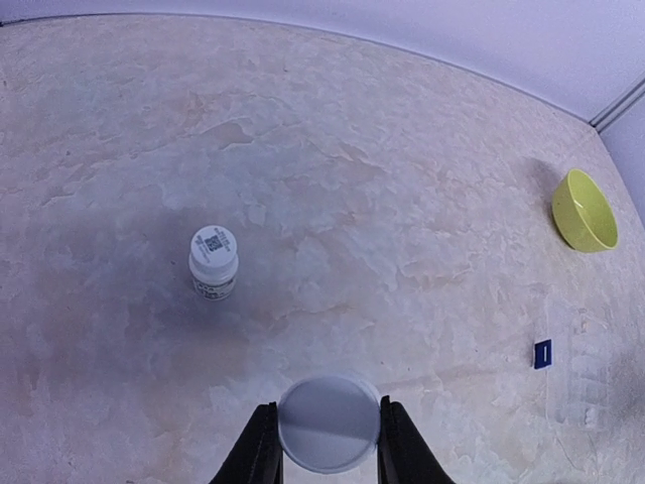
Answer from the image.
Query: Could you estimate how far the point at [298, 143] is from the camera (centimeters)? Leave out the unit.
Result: 30.1
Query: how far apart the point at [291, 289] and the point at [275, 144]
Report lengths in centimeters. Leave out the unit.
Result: 12.7
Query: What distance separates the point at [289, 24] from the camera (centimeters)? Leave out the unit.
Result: 41.2
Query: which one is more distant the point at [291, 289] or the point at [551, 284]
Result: point at [551, 284]
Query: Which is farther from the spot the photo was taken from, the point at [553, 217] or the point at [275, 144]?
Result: point at [553, 217]
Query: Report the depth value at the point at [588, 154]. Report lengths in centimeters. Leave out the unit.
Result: 53.1
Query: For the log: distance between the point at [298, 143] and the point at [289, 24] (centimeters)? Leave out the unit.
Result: 23.4
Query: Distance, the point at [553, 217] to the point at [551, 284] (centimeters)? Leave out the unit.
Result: 10.5
